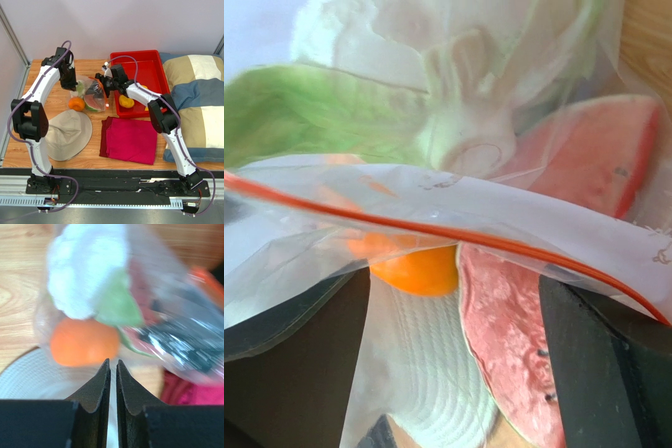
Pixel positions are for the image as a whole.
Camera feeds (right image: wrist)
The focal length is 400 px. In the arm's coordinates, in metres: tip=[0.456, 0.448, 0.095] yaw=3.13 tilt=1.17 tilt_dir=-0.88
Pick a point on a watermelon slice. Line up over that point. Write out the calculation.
Watermelon slice: pixel (585, 150)
Spot straight below the gripper: (487, 263)
Gap right in the picture ≈ 0.023 m
Gap up in the picture ≈ 0.043 m
Picture right, in the arm's axes = (cos(yaw), sin(yaw)) = (cos(3.13), sin(3.13)) = (-1.000, 0.012)
Picture up, in the arm's axes = (-sin(yaw), cos(yaw)) = (-0.012, -1.000)
Move = gap right × picture right + gap up × picture up = 0.023 × (-1.000, 0.012) + 0.043 × (-0.012, -1.000) = (-0.024, -0.043) m
Target = tip + move = (0.456, 0.448) + (-0.024, -0.043) = (0.432, 0.405) m
Distance to move = √((-0.024)² + (-0.043)²) = 0.049 m
Lined up to begin with (within 0.02 m)? 0.049 ≥ 0.02, so no
